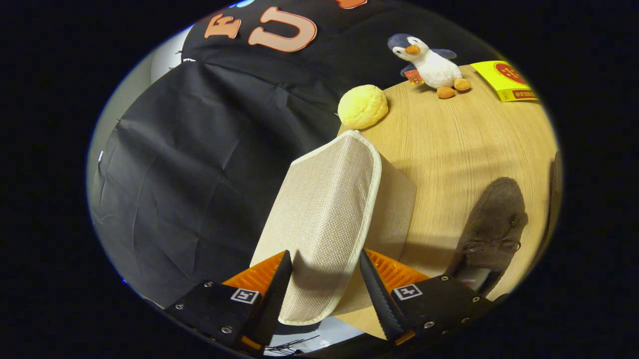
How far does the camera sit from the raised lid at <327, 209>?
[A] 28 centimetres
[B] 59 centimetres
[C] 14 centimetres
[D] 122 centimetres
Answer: C
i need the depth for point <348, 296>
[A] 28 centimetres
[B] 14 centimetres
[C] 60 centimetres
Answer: B
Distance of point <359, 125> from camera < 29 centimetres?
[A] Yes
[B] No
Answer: B
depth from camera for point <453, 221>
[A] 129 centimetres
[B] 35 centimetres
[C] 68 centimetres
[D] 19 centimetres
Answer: D
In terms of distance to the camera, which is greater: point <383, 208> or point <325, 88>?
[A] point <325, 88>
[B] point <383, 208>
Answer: A
